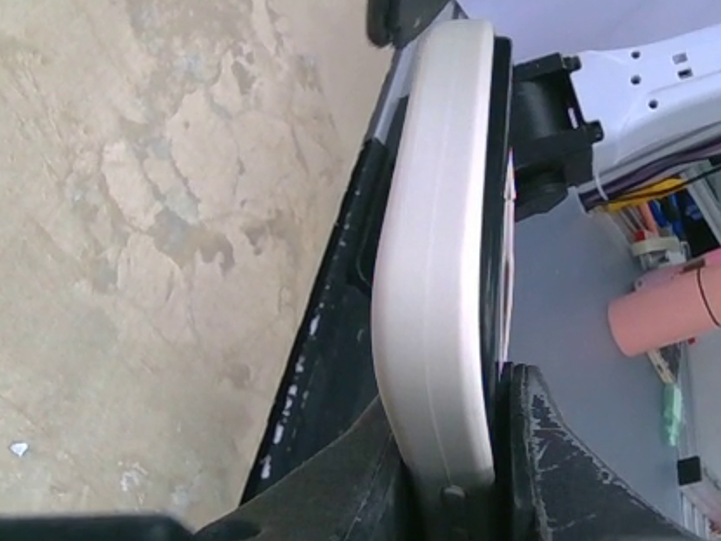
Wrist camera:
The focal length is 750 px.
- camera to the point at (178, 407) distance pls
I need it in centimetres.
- Approximately 35.5 centimetres
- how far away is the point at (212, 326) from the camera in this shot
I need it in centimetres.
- Approximately 38.5 centimetres
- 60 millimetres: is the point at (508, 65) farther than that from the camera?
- Yes
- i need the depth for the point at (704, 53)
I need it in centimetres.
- Approximately 42.0 centimetres
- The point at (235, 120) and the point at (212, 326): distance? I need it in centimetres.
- Approximately 13.0 centimetres
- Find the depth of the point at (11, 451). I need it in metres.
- Approximately 0.298 metres
